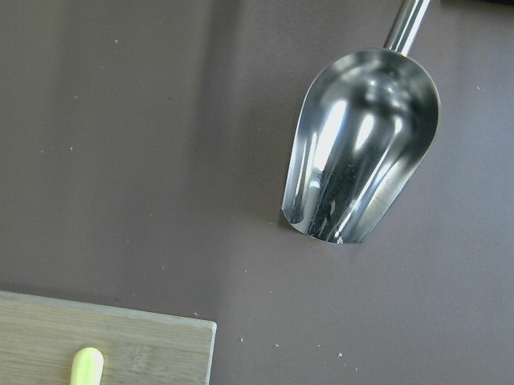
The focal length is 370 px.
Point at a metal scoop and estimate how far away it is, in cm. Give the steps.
Position in the image: (361, 160)
Edge pixels: (304, 100), (434, 136)
Apparent span = sqrt((434 - 304)^2 + (136 - 100)^2) = 135 px
Real span ≈ 9.6 cm
Distance from the camera = focal length * real span / apparent span = 370 * 9.6 / 135 = 26.3 cm
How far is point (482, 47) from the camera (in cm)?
30.6
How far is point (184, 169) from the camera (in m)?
0.306
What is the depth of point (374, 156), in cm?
27.8
